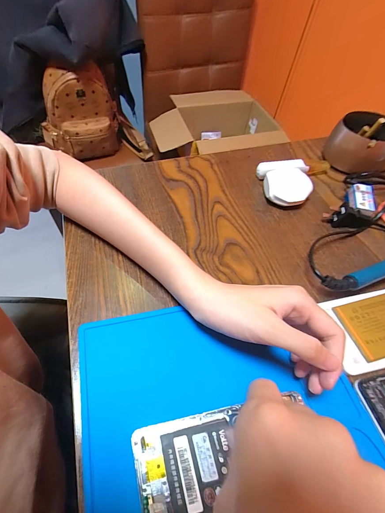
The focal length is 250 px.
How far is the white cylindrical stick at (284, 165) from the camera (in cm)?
36.2
